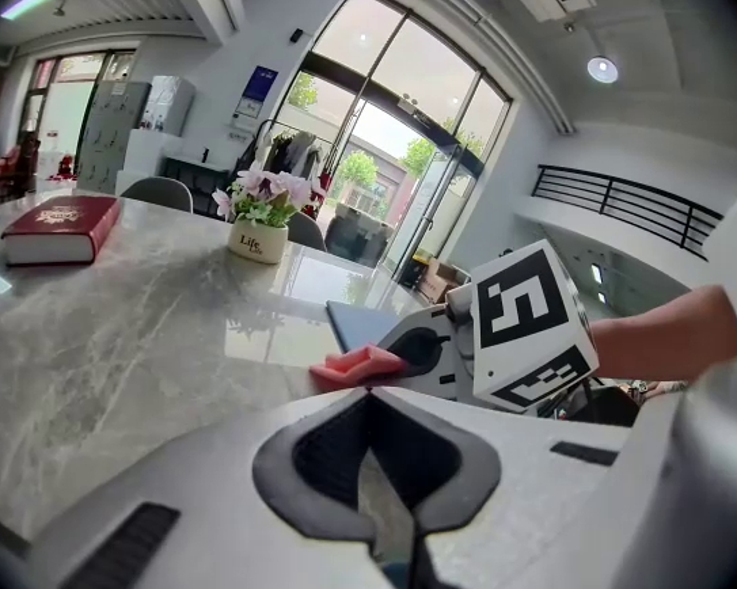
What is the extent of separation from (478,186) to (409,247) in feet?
6.266

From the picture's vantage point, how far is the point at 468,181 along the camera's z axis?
3367mm

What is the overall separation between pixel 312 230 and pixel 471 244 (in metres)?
3.665

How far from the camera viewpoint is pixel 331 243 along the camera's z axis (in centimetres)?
233.8

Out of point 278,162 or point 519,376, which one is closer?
point 519,376

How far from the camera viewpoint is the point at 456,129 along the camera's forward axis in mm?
2895

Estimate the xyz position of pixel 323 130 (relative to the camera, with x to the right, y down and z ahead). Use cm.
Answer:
(-65.5, -242.6, 250.4)

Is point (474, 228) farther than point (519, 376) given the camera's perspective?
Yes

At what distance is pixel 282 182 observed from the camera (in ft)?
1.051

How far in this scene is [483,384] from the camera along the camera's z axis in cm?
9.9

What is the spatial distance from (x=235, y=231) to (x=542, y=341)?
0.482 metres

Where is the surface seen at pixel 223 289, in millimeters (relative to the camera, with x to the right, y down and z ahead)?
(-217, -6, 268)

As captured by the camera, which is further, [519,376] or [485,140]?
[485,140]

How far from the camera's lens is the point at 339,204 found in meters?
2.248

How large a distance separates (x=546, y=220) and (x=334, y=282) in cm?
469.1

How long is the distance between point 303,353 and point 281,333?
0.042m

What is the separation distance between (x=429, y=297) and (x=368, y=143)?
2.763 meters

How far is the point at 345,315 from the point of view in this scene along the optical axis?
13.63 inches

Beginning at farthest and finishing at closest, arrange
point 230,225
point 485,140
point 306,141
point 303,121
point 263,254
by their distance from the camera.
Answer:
point 485,140
point 303,121
point 306,141
point 230,225
point 263,254

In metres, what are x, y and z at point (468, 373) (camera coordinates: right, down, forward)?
(0.072, 0.057, 0.134)

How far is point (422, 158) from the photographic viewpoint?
3155 mm

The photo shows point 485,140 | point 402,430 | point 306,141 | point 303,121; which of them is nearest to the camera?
point 402,430

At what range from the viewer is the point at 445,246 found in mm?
3749
